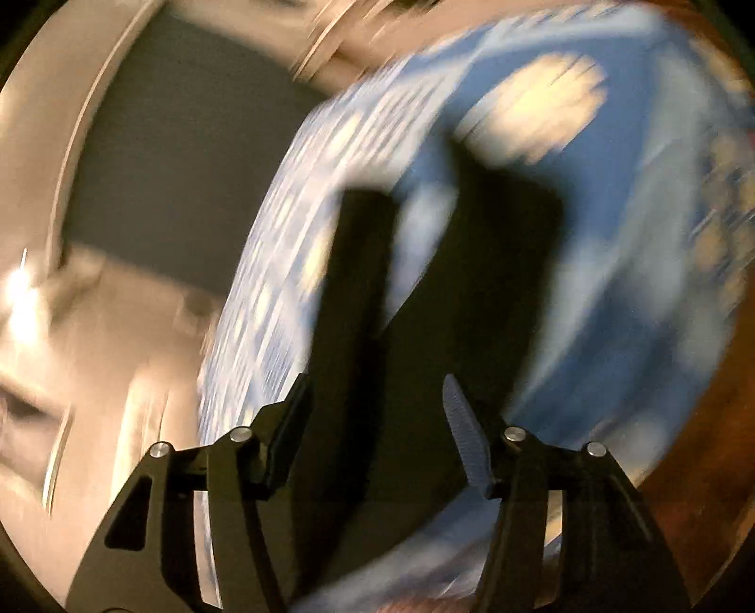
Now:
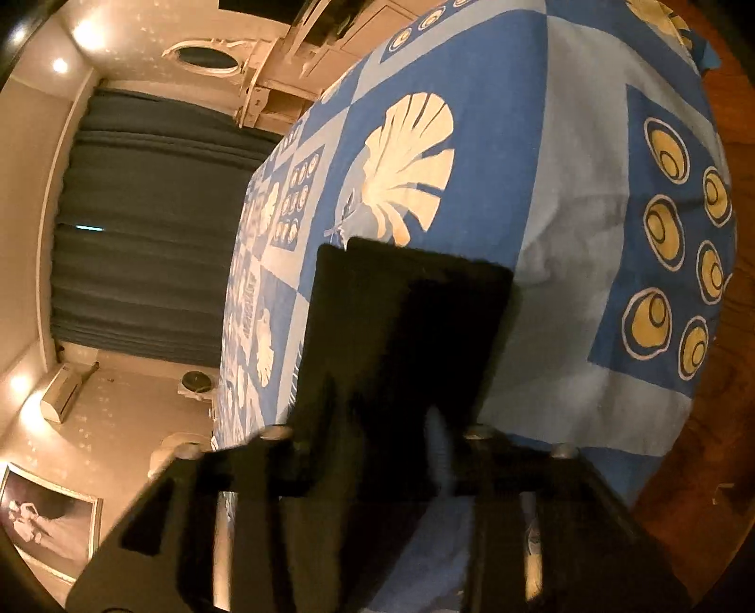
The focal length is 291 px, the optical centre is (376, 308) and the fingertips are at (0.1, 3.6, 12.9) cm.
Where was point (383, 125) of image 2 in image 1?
[515, 79]
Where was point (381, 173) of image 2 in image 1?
[514, 111]
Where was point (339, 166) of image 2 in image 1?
[459, 103]
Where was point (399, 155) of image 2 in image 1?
[535, 101]
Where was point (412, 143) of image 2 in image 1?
[547, 97]
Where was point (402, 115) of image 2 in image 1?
[535, 78]
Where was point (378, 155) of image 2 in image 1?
[510, 99]
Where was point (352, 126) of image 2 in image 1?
[475, 76]
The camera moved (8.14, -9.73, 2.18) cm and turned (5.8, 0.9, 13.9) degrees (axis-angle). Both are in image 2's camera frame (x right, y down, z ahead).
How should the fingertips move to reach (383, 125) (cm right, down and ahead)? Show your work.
Same point in image 1: (515, 79)
Lens distortion: too large to triangulate
Estimated depth ~ 20.6 cm
Right of the camera ~ 0.6 cm
Down from the camera ~ -15.2 cm
From the fingertips = (right, down, depth) - fingertips = (0.6, -15.2, 20.6) - (0.1, 3.6, 12.9) = (0.5, -18.8, 7.7) cm
If I closed now, would that point be between the fingertips? no
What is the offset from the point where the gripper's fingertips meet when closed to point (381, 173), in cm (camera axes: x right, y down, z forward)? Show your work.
Same point in image 1: (514, 111)
Lens distortion: too large to triangulate
Estimated depth ~ 19.6 cm
Right of the camera ~ 0.4 cm
Down from the camera ~ -9.8 cm
From the fingertips = (right, down, depth) - fingertips = (0.4, -9.8, 19.6) - (0.1, 3.6, 12.9) = (0.3, -13.4, 6.7) cm
If I closed now, would that point be between the fingertips? no
